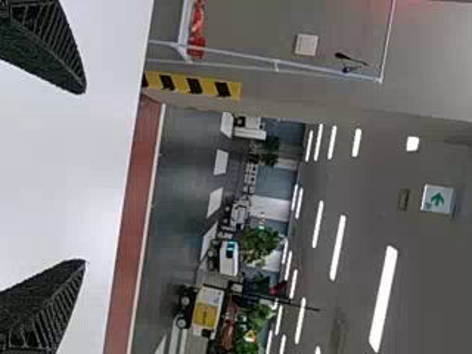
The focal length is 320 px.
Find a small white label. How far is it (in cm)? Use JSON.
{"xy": [438, 195], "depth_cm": 269.7}
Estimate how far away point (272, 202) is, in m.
13.494
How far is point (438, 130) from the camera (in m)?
2.146
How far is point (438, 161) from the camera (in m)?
3.109
